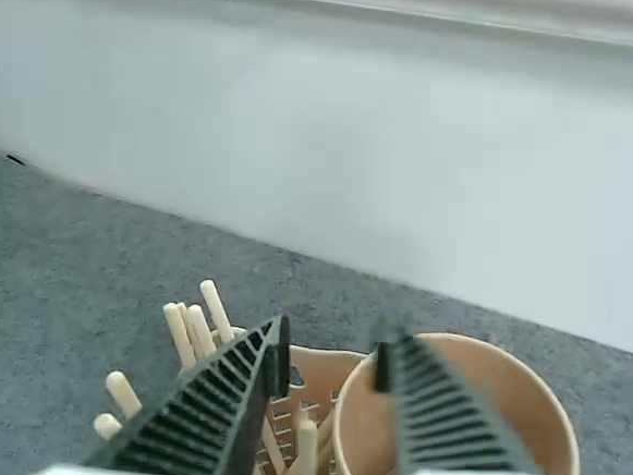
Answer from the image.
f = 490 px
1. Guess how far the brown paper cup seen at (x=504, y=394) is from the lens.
About 18.0 centimetres
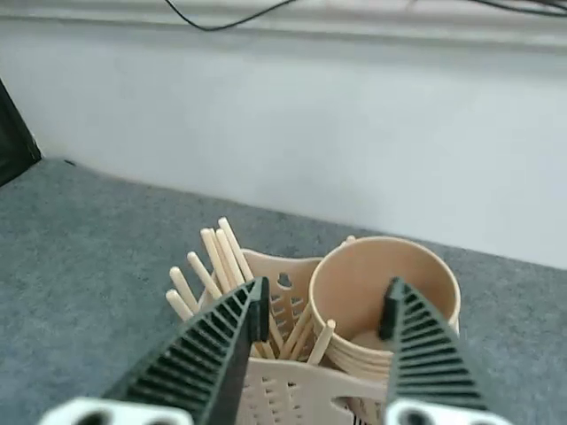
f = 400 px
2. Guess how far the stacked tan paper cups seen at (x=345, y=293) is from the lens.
About 24.6 centimetres
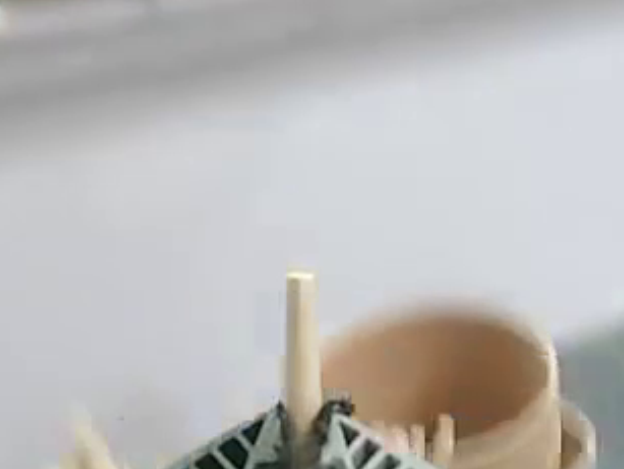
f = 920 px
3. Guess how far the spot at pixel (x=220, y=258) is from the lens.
About 48.6 centimetres
